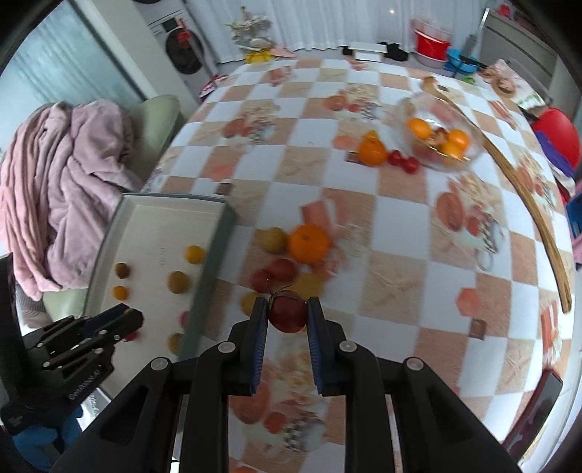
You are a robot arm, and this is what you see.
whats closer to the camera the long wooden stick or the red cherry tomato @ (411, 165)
the red cherry tomato
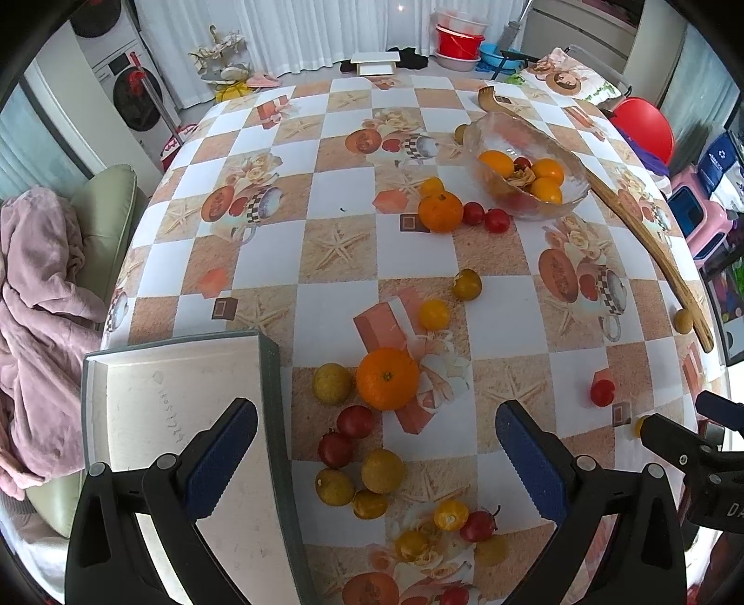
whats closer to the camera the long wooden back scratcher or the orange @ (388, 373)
the orange
